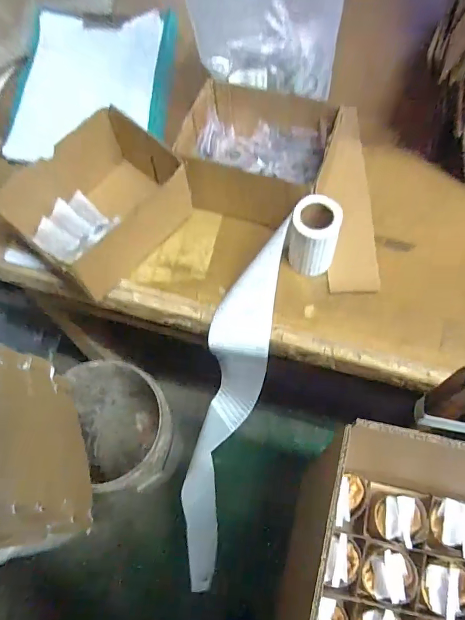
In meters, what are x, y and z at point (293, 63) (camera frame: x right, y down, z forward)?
(0.088, -0.337, 0.672)

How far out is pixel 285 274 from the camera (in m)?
0.593

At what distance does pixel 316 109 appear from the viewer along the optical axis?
655 millimetres

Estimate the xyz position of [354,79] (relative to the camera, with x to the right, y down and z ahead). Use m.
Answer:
(0.213, -0.383, 0.810)

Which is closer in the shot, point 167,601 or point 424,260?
point 424,260

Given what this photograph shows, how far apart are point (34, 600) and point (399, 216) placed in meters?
1.377

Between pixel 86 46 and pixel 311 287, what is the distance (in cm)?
58.4

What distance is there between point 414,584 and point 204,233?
0.641m

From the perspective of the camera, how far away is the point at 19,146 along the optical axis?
2.361 feet

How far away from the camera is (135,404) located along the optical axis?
4.363 ft

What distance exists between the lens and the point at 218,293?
0.593 m

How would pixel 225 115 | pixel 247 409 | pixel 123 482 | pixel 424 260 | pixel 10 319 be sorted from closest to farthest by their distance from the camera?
pixel 424 260
pixel 225 115
pixel 247 409
pixel 123 482
pixel 10 319

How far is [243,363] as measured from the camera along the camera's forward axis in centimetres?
78.3

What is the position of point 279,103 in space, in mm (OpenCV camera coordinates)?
(69, -286, 672)

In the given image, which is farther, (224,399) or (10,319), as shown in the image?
(10,319)

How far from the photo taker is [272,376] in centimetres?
73.5

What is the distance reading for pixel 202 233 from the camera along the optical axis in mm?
647

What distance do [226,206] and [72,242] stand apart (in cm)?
22.2

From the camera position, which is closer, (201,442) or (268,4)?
(268,4)

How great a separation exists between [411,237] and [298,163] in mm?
198

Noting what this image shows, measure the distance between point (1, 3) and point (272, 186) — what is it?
586mm

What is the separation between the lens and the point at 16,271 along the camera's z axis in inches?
25.71

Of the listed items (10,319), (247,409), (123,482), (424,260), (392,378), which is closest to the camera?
(392,378)
